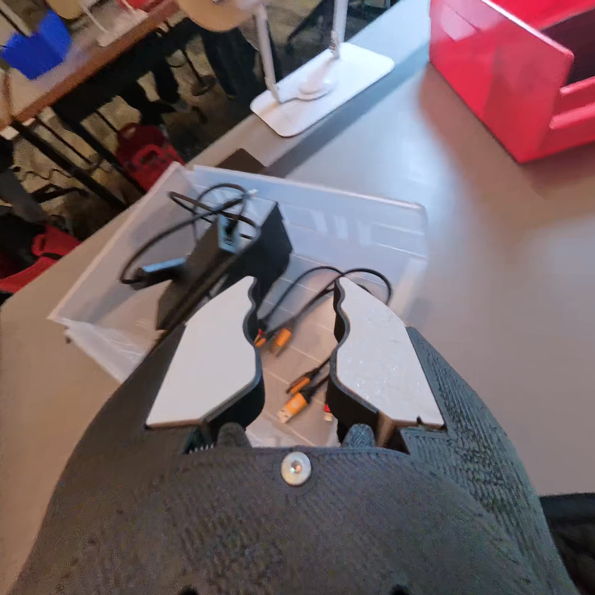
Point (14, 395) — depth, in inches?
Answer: 14.0 inches
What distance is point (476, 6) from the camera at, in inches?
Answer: 10.3 inches
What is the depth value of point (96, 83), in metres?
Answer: 1.096 metres
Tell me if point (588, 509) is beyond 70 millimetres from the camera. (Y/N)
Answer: Y
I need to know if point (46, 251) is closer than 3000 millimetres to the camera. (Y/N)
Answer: Y
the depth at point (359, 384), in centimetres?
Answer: 7.1 centimetres
